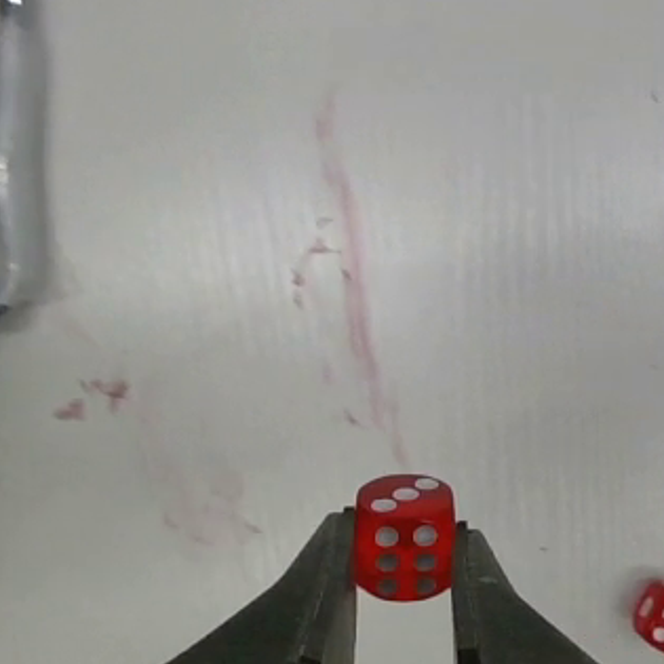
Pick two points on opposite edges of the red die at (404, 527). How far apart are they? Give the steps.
Actual size ≈ 2.3 cm
Opposite edges: (404, 475), (404, 599)
Size in the image = 599 - 475 = 124 px
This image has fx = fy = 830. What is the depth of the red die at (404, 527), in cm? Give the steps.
Distance = focal length × actual size / size in the image = 830 × 2.3 / 124 = 15.4 cm
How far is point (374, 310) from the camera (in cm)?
24.9
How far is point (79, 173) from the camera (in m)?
0.242
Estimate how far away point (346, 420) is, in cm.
25.6
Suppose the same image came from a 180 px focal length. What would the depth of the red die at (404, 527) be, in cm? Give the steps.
Distance = focal length × actual size / size in the image = 180 × 2.3 / 124 = 3.3 cm
